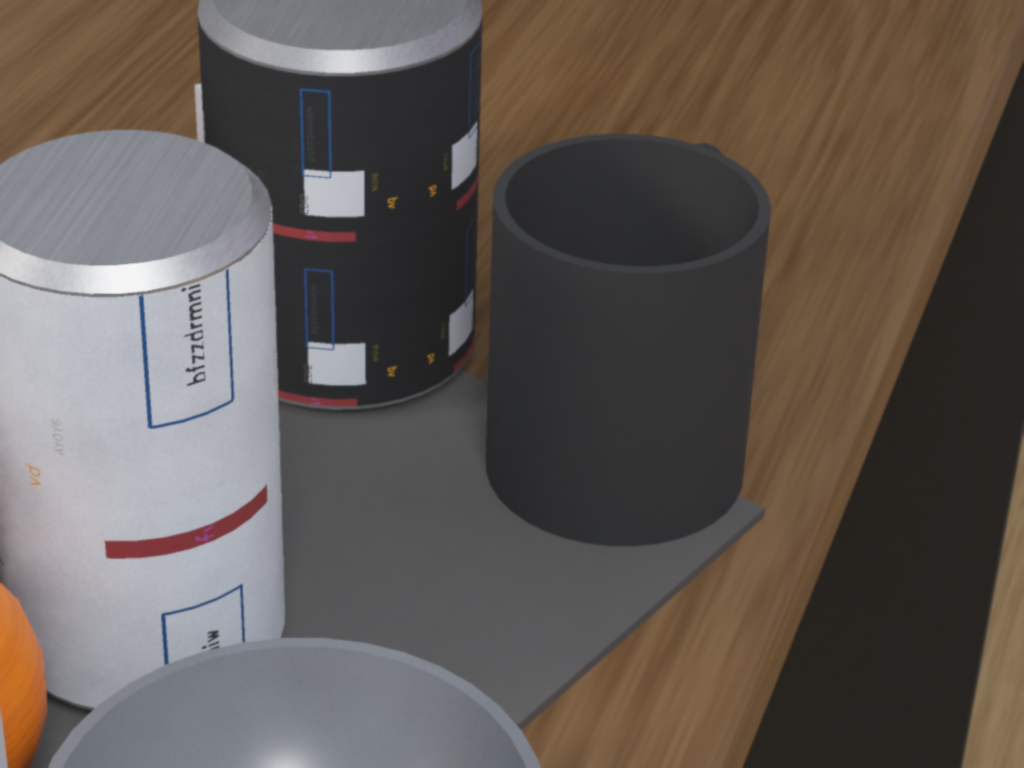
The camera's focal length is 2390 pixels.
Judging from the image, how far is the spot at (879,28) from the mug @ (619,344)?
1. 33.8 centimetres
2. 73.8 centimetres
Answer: 1
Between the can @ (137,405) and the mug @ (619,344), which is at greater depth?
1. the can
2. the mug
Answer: 2
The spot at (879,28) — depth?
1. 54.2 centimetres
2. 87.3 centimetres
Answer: 2
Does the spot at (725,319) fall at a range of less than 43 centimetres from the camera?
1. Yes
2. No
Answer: 2
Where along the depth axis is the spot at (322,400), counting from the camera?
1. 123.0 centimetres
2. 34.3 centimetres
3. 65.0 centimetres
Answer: 3
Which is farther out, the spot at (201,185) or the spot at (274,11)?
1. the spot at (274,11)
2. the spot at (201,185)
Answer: 1
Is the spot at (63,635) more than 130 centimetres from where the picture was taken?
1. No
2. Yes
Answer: 1
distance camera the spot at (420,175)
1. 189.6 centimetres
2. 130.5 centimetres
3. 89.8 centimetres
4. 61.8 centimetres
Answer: 4
